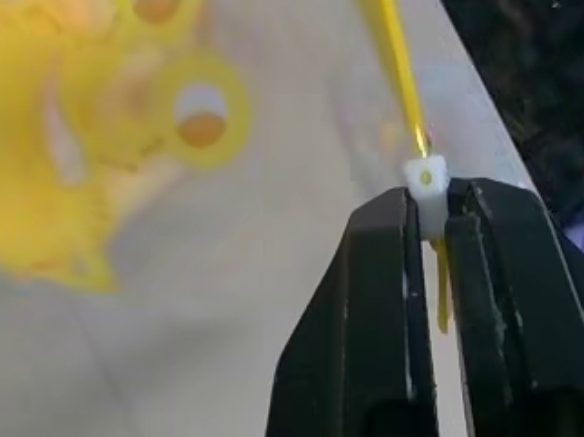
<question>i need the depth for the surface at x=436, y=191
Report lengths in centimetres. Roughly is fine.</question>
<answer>10 cm.</answer>
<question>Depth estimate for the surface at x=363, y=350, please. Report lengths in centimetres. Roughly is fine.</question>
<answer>Estimated at 7 cm.</answer>
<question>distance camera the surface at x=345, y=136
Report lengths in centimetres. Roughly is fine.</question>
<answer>It's about 40 cm away.</answer>
